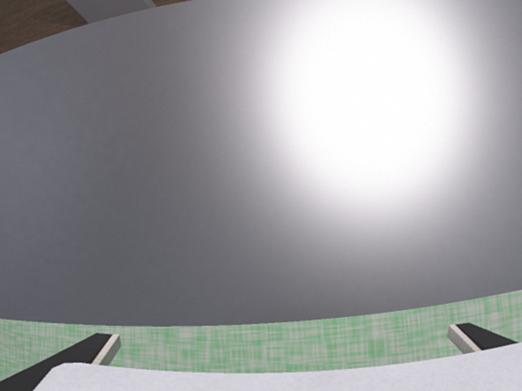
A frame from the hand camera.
Left/right offset of the spot at (129, 72) with respect to the end effector? -> left: 11 cm
Moving forward 10 cm along where it's aimed, does the hand stay short of the spot at (129, 72)? -> yep
State the distance between the gripper fingertips and the spot at (149, 119). -> around 18 cm
What direction, left or right, puts the gripper in line with the spot at (300, 51)? -> right
Would moving the gripper 20 cm in its pointing direction leave it still before the spot at (300, 51)? -> nope
